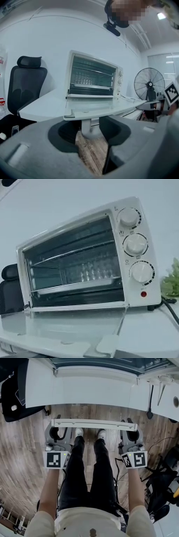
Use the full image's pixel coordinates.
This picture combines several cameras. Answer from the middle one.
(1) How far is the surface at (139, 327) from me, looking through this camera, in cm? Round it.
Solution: 18
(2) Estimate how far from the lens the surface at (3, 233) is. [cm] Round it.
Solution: 114
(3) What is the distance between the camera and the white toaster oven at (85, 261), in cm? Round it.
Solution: 55
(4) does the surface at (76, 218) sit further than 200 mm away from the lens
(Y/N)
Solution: Y
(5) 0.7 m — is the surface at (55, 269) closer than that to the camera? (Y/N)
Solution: Y
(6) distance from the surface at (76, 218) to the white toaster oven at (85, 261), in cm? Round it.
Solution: 27
